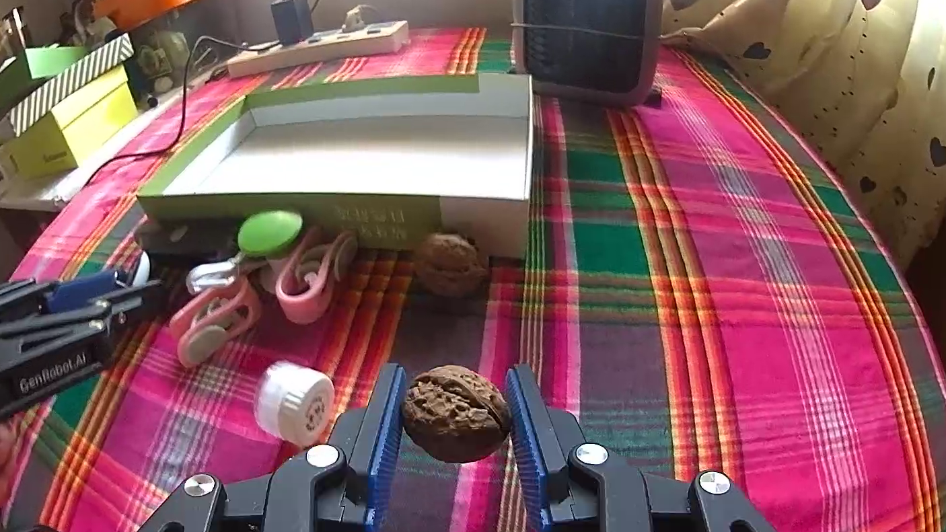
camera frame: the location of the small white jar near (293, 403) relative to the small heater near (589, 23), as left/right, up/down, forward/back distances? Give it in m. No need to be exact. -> left: 0.15, down: 0.22, back: 0.13
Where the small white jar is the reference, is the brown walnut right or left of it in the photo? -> right
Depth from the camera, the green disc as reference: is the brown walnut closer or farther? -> closer
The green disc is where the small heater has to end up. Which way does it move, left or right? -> left
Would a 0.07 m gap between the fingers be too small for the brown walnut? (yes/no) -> No
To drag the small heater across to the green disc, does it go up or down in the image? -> down
